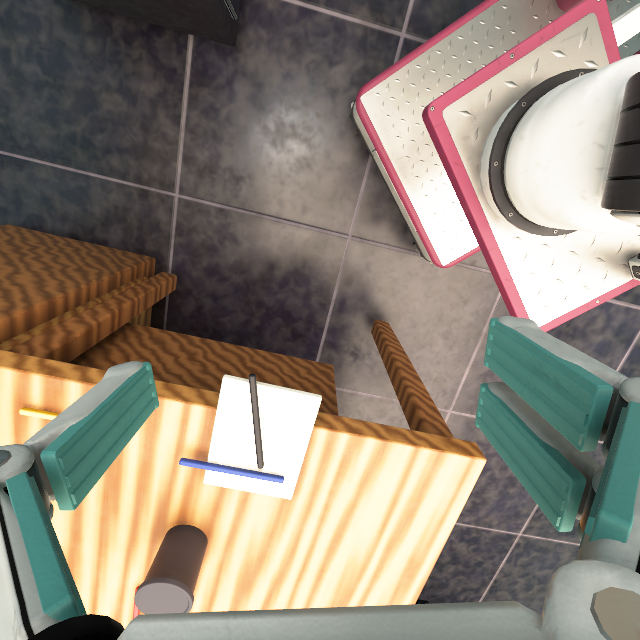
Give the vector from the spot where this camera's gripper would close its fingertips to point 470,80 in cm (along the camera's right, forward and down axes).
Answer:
(17.1, 26.4, -29.3)

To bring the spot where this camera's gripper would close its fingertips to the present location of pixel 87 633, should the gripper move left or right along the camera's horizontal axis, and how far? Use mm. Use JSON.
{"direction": "left", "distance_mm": 30}

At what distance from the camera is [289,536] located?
67.2 cm

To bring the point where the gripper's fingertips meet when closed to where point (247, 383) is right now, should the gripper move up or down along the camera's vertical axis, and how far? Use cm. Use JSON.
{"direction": "down", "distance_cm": 7.8}

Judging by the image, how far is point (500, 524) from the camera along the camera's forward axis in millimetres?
1695

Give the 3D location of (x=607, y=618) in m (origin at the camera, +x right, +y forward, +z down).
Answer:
(0.028, 0.034, 0.029)

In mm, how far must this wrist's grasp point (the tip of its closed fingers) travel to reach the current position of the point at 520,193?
354

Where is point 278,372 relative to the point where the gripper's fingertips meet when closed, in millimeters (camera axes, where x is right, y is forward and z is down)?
(-109, 781, 116)

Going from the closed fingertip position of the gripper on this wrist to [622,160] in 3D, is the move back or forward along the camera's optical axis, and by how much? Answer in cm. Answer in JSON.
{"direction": "forward", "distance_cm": 12.2}

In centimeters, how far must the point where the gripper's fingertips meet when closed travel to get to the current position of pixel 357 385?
132.2

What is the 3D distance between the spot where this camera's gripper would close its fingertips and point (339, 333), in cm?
121.3

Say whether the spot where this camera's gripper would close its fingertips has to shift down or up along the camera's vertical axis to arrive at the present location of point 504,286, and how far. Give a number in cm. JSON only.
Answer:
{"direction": "up", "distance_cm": 6.8}

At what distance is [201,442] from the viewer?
594 millimetres

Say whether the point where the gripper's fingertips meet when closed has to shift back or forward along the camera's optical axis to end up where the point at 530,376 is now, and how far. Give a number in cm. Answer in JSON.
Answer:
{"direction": "back", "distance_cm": 2.9}

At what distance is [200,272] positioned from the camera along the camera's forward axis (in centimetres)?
125.0

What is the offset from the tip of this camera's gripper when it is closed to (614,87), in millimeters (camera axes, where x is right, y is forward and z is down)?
(240, 154, -211)

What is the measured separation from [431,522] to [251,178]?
42.38 inches

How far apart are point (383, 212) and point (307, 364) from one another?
59.1 cm

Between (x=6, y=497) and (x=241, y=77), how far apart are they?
125.8cm

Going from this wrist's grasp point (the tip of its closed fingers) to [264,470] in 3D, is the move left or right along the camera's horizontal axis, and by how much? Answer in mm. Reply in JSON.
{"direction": "left", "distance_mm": 96}
